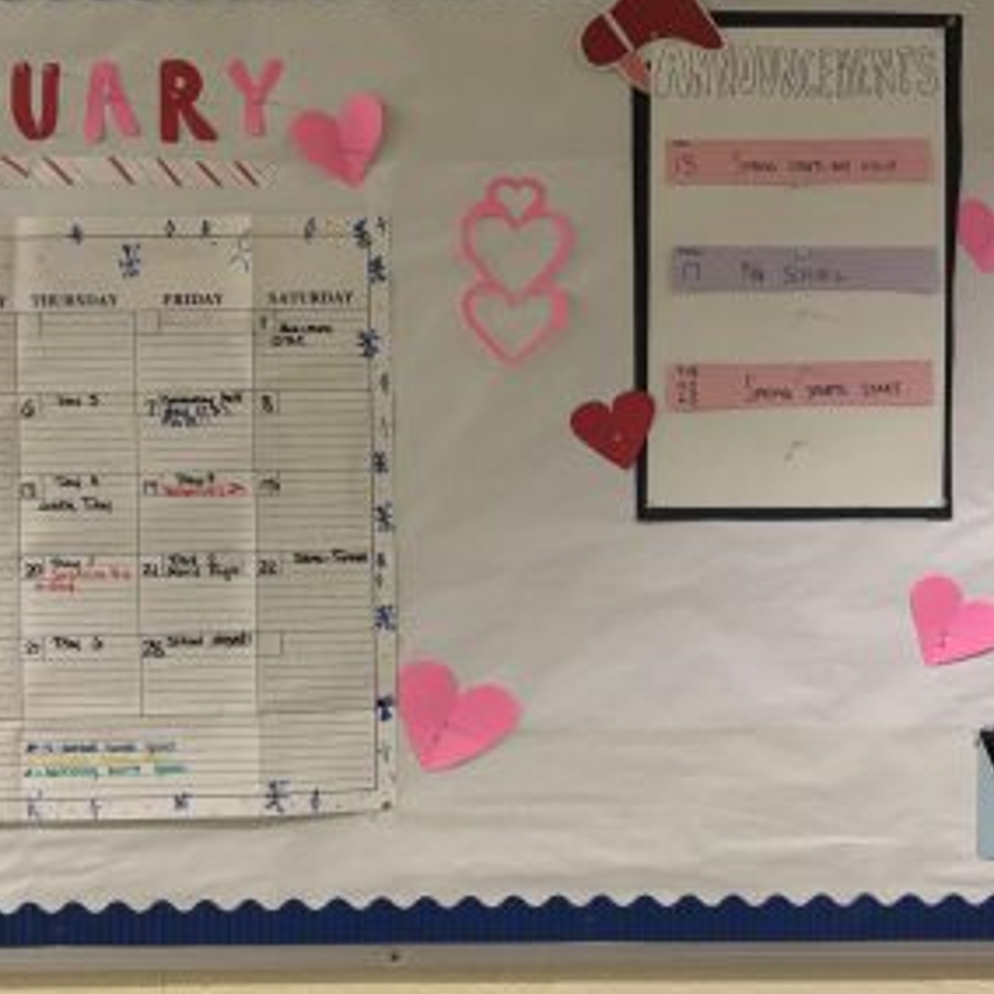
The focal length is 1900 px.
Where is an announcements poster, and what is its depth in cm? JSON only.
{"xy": [799, 267], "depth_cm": 212.7}
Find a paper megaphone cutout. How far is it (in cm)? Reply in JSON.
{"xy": [649, 15], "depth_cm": 211.8}
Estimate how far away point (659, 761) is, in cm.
214.9
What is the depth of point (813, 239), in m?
2.127
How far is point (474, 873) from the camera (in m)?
2.148
